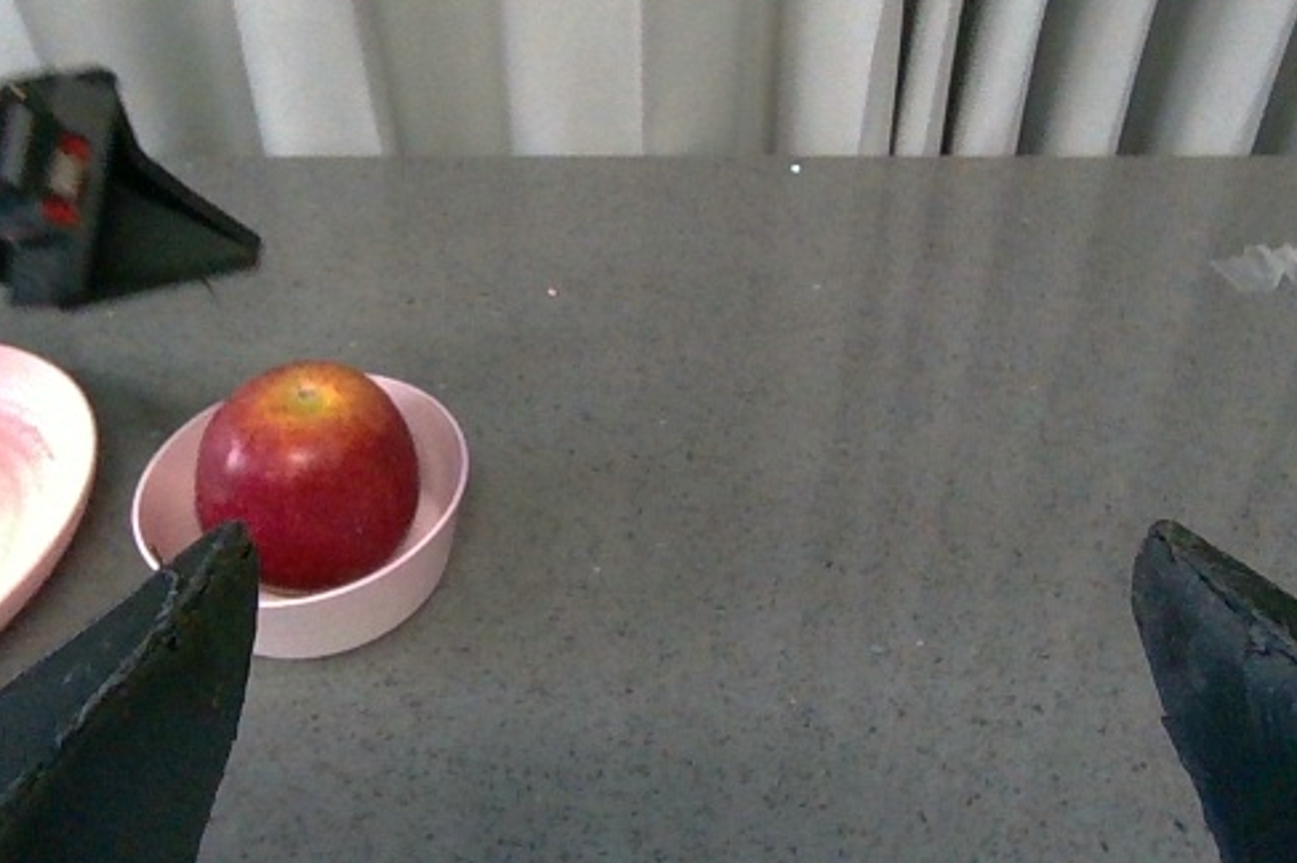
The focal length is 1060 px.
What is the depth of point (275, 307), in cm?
55.9
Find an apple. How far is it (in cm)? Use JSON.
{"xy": [307, 459], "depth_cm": 34.7}
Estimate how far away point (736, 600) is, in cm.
39.3
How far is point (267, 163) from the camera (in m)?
0.703
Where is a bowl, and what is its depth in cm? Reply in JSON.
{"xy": [326, 621], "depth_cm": 35.3}
